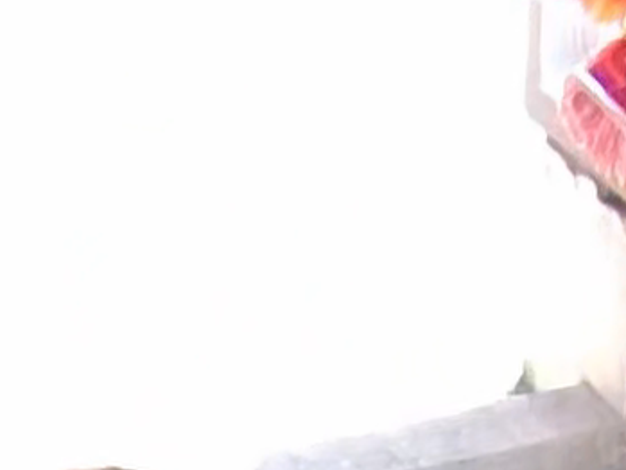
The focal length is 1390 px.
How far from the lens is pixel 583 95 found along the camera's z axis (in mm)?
1725

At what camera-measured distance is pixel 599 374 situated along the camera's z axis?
9.211ft

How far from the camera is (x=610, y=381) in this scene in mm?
2747

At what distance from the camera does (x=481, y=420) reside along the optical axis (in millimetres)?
2318

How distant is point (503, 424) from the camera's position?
230.4 centimetres

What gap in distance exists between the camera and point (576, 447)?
1999mm

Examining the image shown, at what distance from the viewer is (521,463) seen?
1.905m
